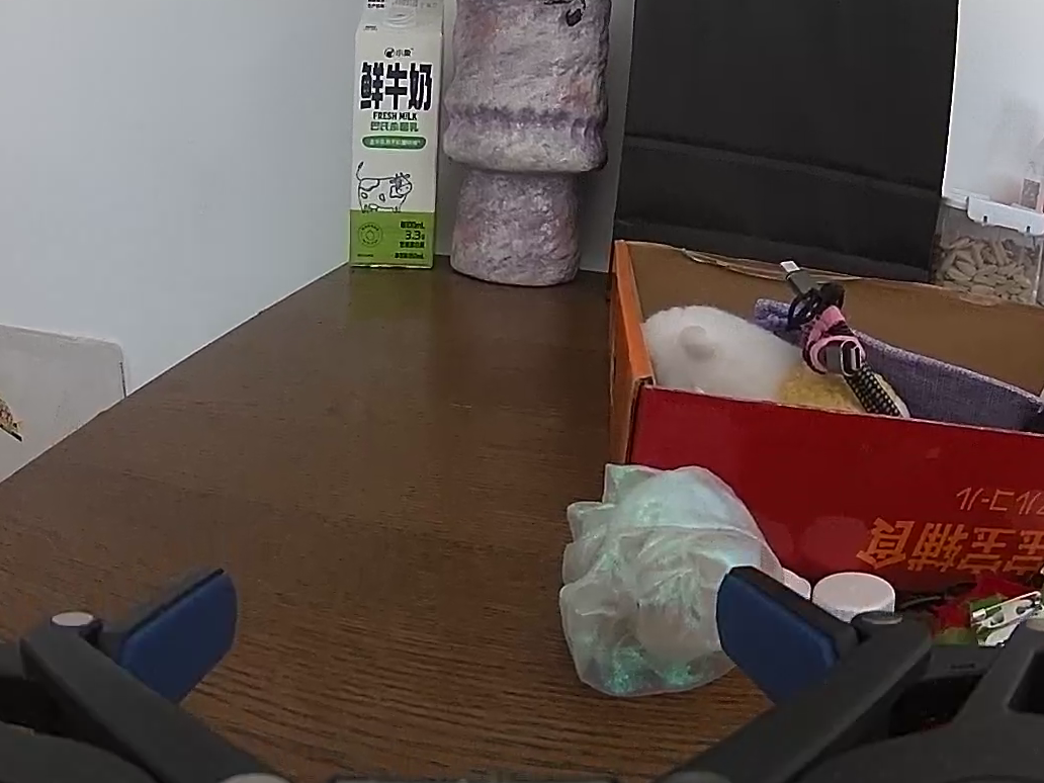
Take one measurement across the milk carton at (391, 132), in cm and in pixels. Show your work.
True size ≈ 7.1 cm
Edge pixels: (353, 131), (438, 134)
Size in the image = sqrt((438 - 353)^2 + (134 - 131)^2) = 85 px
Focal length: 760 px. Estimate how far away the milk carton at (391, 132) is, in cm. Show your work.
Distance = focal length * true size / size in the image = 760 * 7.1 / 85 = 63.5 cm
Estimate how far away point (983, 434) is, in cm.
20.9
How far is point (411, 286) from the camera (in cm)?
59.0
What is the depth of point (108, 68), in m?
0.738
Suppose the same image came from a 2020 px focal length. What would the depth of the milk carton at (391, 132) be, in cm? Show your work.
Distance = focal length * true size / size in the image = 2020 * 7.1 / 85 = 168.7 cm
